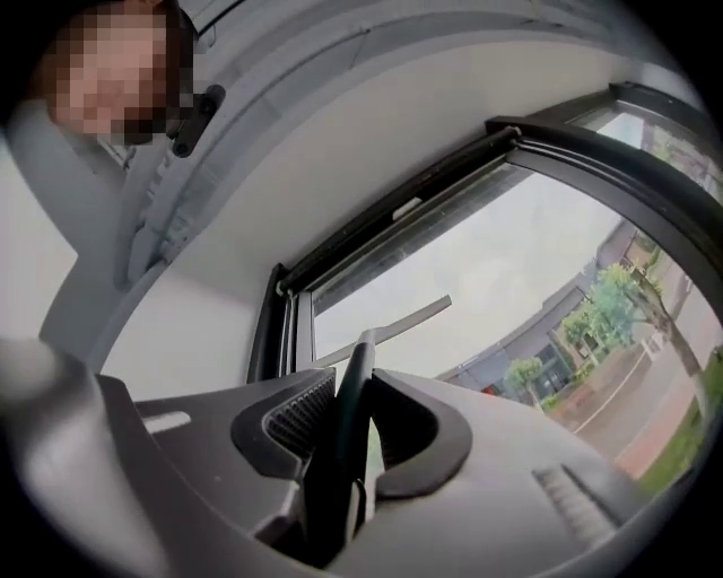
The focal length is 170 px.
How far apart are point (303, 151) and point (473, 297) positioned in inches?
20.11

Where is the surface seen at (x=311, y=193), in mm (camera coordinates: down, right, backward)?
(-255, -134, -433)

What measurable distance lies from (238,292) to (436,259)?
1.644 ft

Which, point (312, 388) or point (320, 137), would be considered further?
point (320, 137)

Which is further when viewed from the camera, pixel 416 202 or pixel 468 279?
pixel 416 202

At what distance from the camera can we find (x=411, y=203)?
359mm

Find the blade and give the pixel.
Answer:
[385, 330]

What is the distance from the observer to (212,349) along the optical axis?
0.263 metres

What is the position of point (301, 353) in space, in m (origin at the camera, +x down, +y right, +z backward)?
(0.155, -0.131, -0.357)

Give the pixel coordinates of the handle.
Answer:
[343, 441]

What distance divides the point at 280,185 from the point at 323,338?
1.398 feet

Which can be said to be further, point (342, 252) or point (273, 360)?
point (342, 252)

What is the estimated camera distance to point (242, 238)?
0.467 m

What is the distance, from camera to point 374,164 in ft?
1.348

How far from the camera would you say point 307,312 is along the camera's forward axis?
47.4 centimetres

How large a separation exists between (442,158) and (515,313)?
0.477 meters

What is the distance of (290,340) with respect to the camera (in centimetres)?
36.3

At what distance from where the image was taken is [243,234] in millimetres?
459

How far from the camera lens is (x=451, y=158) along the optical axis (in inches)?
13.06
